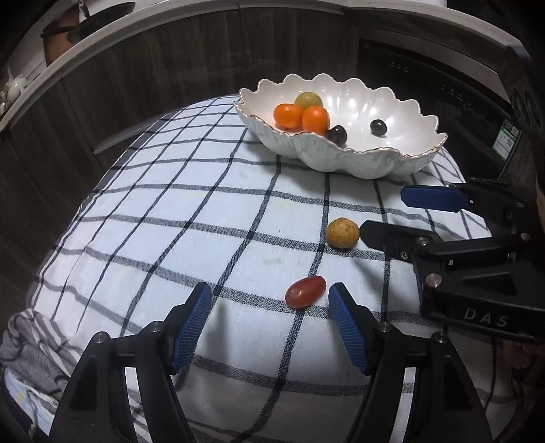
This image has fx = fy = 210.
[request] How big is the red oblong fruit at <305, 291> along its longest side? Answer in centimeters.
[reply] That's around 3.0 centimetres.
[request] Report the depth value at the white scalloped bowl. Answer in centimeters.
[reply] The white scalloped bowl sits about 23.0 centimetres away.
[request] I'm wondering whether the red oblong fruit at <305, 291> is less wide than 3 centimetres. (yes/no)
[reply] yes
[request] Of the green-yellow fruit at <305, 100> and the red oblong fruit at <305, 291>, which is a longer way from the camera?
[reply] The green-yellow fruit is the farther one.
